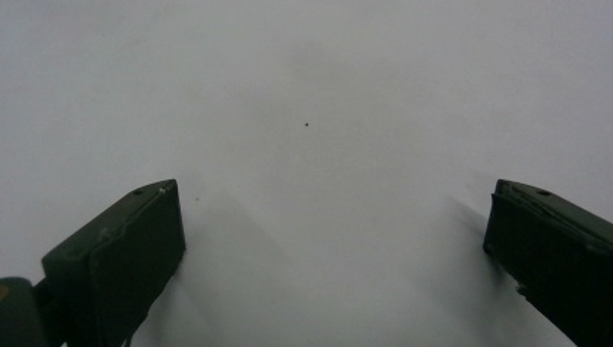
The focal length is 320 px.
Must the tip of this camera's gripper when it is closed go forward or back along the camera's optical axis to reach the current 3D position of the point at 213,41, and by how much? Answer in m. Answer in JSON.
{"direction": "forward", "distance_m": 0.023}

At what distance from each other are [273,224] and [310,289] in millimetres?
22

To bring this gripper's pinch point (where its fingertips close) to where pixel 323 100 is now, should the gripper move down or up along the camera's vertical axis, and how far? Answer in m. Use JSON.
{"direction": "up", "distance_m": 0.034}

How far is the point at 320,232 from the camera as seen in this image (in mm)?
98

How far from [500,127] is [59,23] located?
0.191m

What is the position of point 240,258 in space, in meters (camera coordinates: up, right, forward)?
(-0.026, -0.020, 0.095)

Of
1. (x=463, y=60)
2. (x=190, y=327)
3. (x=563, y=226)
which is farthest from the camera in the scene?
(x=463, y=60)

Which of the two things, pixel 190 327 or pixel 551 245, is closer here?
pixel 551 245

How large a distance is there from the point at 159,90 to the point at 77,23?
0.195ft

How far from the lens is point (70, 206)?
0.103 metres

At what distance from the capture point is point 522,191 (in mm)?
74

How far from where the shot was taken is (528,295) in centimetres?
7.2

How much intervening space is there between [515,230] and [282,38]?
0.367 feet

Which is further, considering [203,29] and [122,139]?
[203,29]

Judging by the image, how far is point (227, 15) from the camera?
0.142 metres

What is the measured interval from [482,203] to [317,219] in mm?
54

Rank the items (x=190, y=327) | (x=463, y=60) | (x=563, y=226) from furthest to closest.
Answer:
(x=463, y=60) > (x=190, y=327) > (x=563, y=226)

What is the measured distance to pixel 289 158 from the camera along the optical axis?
11.0cm

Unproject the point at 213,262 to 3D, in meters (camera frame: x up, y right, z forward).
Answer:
(-0.027, -0.028, 0.095)

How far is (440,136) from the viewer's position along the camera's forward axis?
0.113m

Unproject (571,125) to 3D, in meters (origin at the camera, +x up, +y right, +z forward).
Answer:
(0.018, 0.098, 0.115)

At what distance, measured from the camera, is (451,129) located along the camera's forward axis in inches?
4.51

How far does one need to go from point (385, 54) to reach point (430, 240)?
0.258 feet

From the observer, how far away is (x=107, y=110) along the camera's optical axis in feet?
0.392

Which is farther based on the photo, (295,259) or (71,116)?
(71,116)

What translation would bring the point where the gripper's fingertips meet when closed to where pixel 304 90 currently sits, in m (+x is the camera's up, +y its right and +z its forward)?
(0.039, -0.009, 0.011)

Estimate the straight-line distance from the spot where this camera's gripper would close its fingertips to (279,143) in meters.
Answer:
0.025
